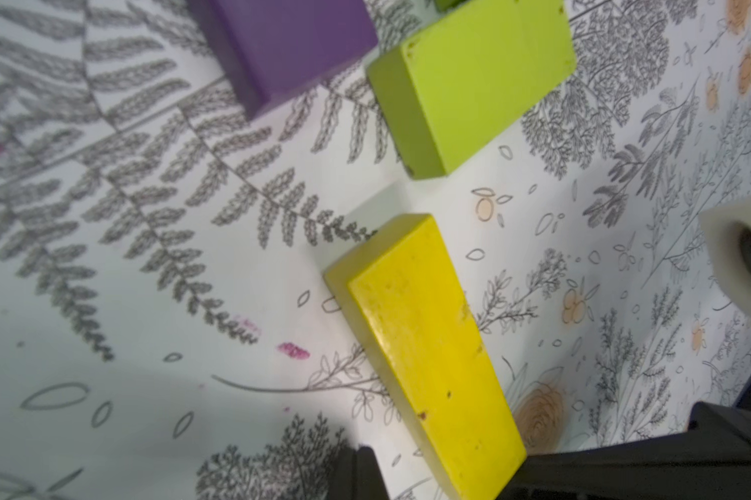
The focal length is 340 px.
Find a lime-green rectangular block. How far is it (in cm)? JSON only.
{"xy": [461, 79], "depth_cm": 8.1}
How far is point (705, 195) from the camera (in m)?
0.190
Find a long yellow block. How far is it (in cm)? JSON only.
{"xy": [394, 283], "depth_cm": 8.0}
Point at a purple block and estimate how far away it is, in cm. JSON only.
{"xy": [287, 27], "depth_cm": 6.1}
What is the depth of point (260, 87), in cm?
6.1
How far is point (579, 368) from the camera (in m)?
0.150
